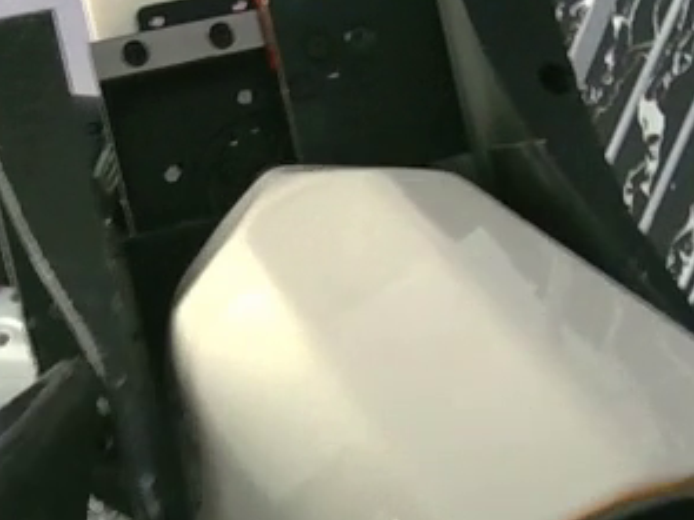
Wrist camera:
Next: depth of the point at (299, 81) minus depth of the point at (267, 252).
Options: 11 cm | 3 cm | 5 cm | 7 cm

7 cm

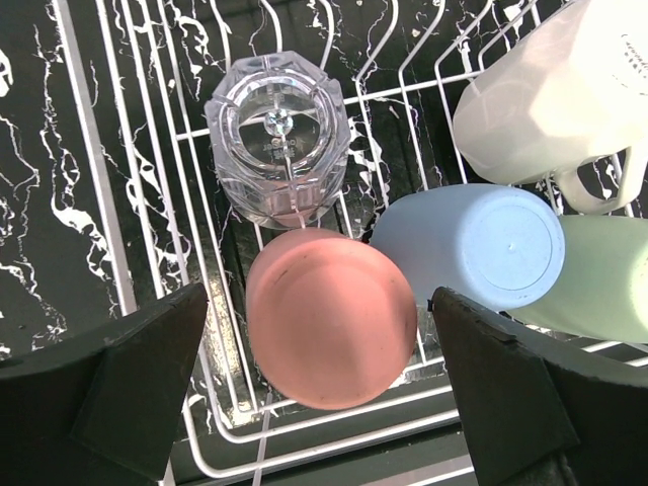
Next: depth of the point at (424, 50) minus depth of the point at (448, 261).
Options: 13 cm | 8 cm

13 cm

